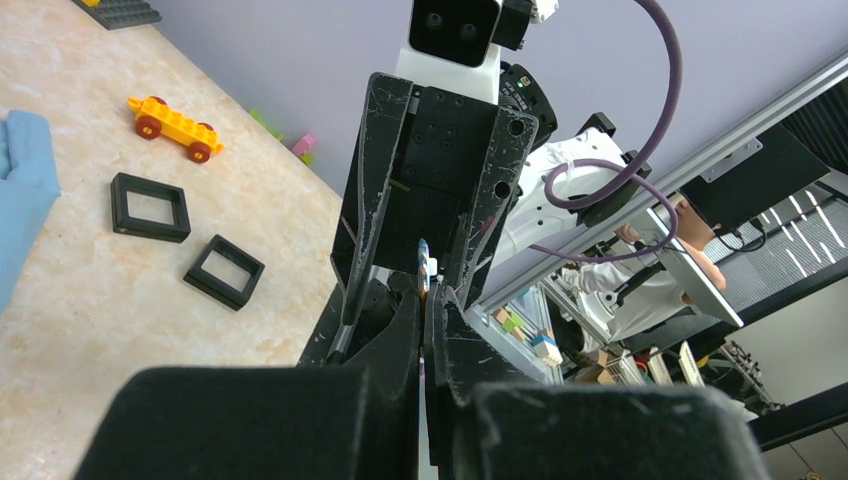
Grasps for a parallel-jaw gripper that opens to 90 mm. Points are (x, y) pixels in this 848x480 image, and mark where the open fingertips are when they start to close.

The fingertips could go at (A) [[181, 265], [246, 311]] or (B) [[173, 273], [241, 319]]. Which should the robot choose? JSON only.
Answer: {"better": "A", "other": "slips"}

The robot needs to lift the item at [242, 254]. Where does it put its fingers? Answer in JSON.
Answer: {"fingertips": [[189, 251], [257, 293]]}

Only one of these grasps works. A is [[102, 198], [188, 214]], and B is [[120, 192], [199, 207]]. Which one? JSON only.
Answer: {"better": "A", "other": "finger_hits_object"}

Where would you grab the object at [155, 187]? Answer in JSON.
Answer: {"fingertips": [[111, 175], [130, 239]]}

